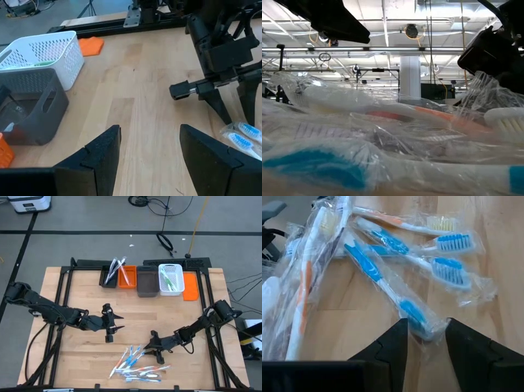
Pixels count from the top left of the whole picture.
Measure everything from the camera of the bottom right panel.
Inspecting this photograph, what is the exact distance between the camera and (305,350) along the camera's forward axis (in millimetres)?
127

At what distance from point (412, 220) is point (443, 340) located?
0.426 feet

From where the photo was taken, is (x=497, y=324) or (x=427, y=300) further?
(x=427, y=300)

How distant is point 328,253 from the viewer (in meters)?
0.165

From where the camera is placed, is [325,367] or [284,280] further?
[284,280]

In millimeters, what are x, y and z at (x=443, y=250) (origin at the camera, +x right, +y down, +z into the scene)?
(42, -36, 141)

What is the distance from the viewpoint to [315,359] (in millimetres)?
120

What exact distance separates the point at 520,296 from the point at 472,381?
65 millimetres

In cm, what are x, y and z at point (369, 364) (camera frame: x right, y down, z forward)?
(-0.5, 1.5, 3.8)

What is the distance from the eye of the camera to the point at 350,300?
142mm

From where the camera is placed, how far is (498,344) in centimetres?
6.6

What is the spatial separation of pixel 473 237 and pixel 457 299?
2.45 inches

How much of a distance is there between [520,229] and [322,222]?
0.568 ft

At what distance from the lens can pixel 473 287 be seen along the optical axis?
0.113m

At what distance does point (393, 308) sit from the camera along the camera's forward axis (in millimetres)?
125

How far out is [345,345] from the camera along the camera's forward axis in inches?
4.67

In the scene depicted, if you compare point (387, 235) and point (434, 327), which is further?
point (387, 235)

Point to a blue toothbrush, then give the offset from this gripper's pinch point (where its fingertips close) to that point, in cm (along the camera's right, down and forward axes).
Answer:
(368, 264), offset (-4.1, -4.4, 4.2)
